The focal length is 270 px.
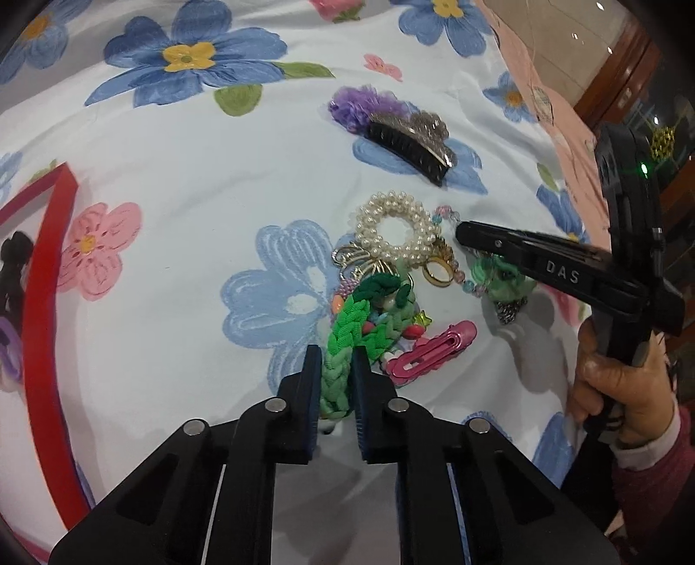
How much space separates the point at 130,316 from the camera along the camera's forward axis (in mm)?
114

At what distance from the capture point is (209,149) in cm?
17.2

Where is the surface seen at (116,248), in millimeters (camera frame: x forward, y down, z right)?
(126, -23, -137)

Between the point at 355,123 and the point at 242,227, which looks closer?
the point at 242,227

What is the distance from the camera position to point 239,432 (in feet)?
0.211

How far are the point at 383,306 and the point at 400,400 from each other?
0.203 feet

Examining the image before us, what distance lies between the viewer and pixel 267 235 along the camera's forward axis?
0.154 m

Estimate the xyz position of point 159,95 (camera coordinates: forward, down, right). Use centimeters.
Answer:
(18.4, -20.2, -18.8)

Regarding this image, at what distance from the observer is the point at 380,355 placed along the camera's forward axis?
5.29 inches

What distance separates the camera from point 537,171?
1.172ft

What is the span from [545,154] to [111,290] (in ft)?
2.095

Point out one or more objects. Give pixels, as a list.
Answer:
- green braided band (348, 343)

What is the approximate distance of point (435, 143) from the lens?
205 mm

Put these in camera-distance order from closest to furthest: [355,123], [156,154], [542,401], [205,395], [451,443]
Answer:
1. [451,443]
2. [205,395]
3. [542,401]
4. [156,154]
5. [355,123]

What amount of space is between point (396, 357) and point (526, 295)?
14.2 cm

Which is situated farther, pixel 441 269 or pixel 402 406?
pixel 441 269

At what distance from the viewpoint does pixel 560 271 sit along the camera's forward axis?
99mm

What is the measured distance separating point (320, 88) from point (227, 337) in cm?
29.2
